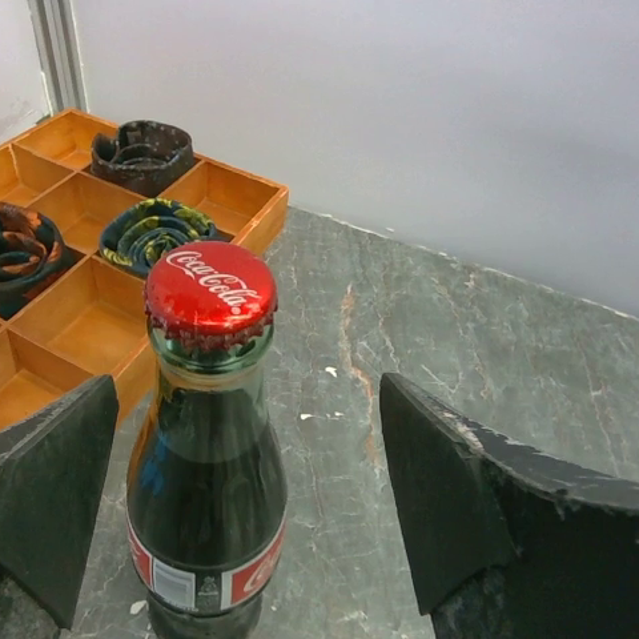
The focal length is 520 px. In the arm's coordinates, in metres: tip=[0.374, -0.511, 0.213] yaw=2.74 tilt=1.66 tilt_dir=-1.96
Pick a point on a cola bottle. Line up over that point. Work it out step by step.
Cola bottle: pixel (207, 453)
Going straight down, the gripper lands at: (246, 385)
Offset right in the picture ≈ -0.010 m
Offset up in the picture ≈ -0.022 m
Picture right, in the arm's axes = (cos(yaw), sin(yaw)) = (cos(2.74), sin(2.74)) = (-0.920, 0.391)
Picture up, in the arm's axes = (-sin(yaw), cos(yaw)) = (-0.391, -0.920)
Move = offset right × picture right + offset up × picture up = -0.010 × (-0.920, 0.391) + (-0.022) × (-0.391, -0.920) = (0.018, 0.016) m
Target = tip + move = (0.374, -0.511) + (0.018, 0.016) = (0.392, -0.495) m
Length of the move = √(0.018² + 0.016²) = 0.024 m
Lined up to begin with (within 0.02 m)? 0.024 ≥ 0.02, so no
